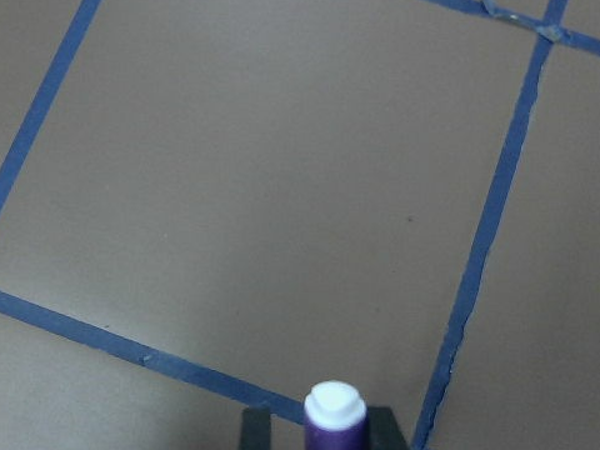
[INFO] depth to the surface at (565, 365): 0.290 m
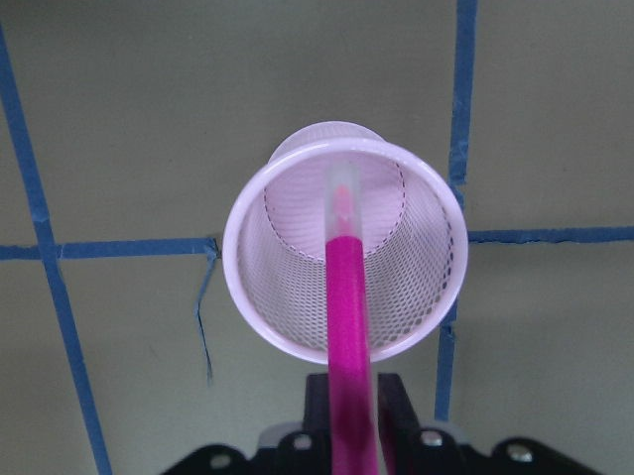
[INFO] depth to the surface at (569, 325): 0.291 m
